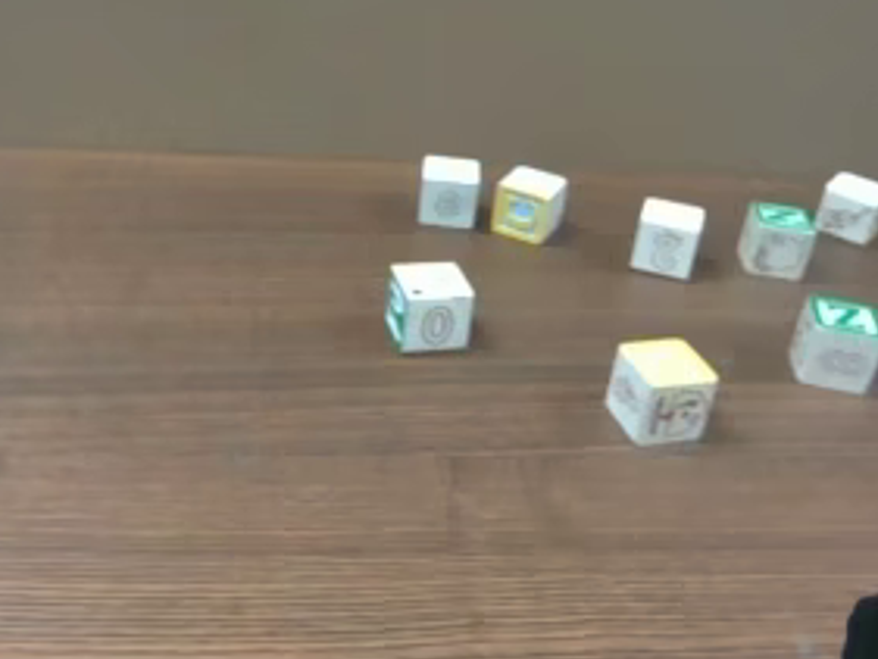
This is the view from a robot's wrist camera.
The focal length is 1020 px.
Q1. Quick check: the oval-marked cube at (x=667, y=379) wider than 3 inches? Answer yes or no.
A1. No.

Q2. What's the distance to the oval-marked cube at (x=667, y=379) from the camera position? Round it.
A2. 16 inches.

